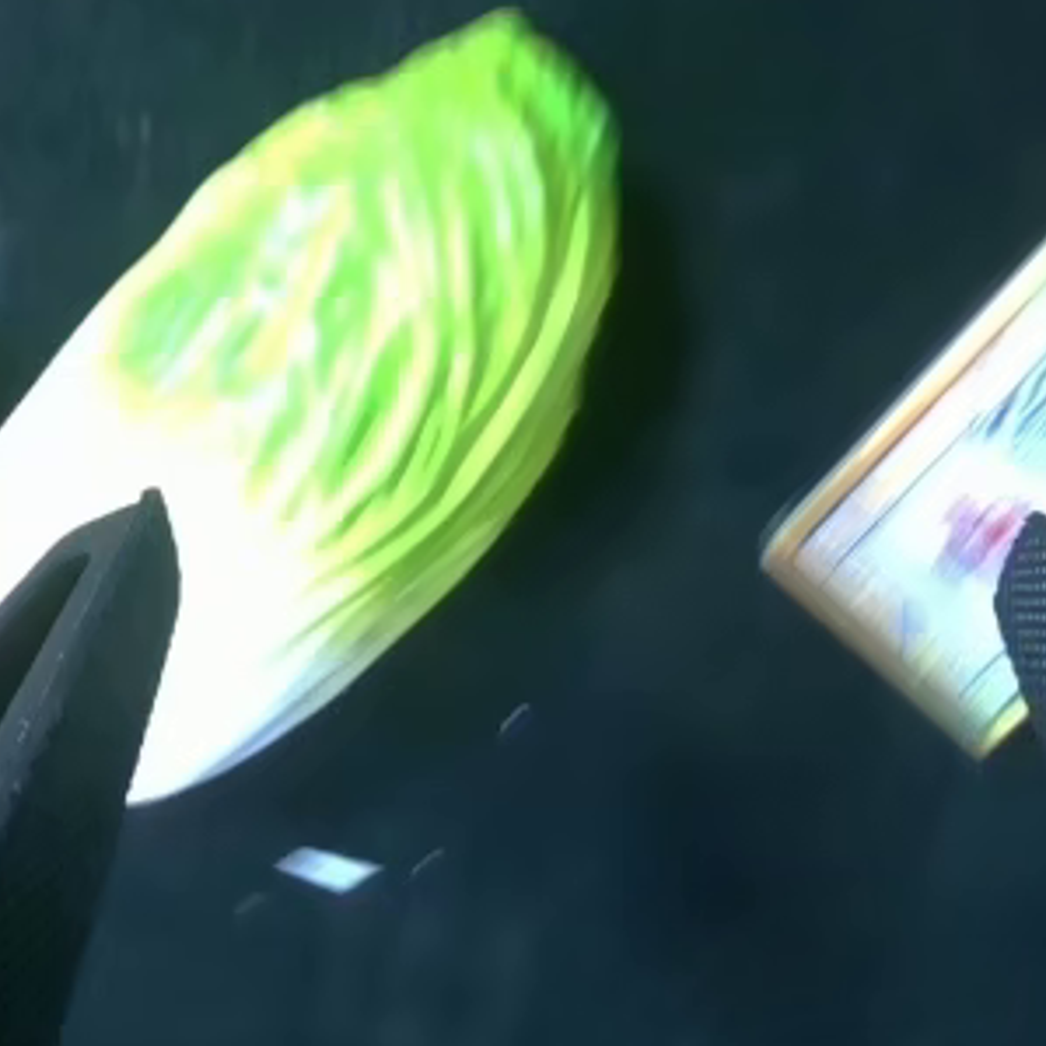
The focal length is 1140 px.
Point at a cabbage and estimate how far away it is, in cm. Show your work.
Location: (320, 369)
Endpoints: (143, 258), (480, 553)
Span in the image = sqrt((480 - 143)^2 + (553 - 258)^2) = 448 px
Physical span ≈ 8.3 cm
Depth = focal length * physical span / span in the image = 1140 * 8.3 / 448 = 21.1 cm
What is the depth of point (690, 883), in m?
0.267
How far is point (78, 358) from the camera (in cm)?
21.5
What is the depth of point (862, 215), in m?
0.223
